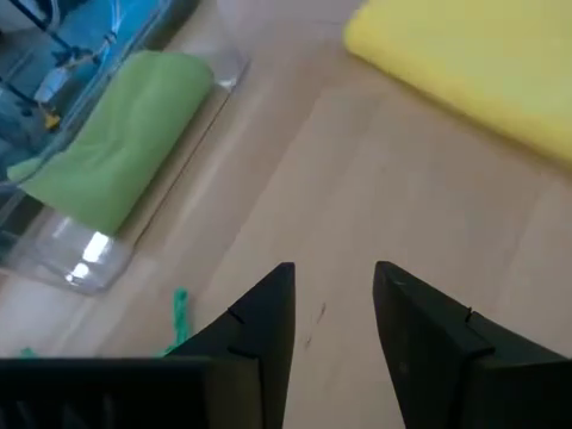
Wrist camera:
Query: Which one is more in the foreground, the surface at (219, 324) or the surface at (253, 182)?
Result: surface at (219, 324)
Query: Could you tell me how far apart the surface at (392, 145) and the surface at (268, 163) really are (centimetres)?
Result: 8
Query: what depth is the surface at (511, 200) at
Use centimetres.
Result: 16
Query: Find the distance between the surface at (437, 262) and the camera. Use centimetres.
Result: 17
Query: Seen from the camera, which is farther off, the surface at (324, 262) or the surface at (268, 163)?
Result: surface at (268, 163)
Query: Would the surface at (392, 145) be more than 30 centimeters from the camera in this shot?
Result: No.
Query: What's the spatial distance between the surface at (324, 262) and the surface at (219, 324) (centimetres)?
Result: 13
